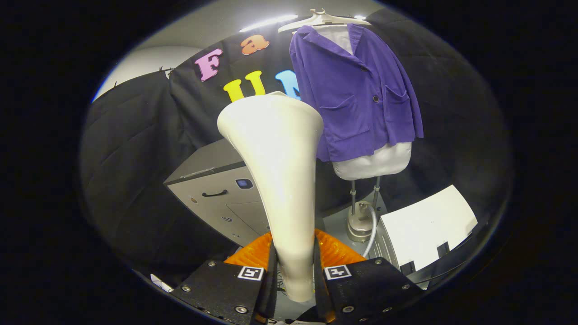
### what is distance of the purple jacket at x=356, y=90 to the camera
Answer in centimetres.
35.9 centimetres

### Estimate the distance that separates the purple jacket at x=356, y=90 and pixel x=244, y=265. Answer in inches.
19.7 inches

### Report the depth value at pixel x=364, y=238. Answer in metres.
0.796 metres

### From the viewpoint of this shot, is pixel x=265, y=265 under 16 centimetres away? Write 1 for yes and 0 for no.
1

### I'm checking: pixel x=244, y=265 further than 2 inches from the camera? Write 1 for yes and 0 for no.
1

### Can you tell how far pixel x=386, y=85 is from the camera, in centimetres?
31.3 centimetres

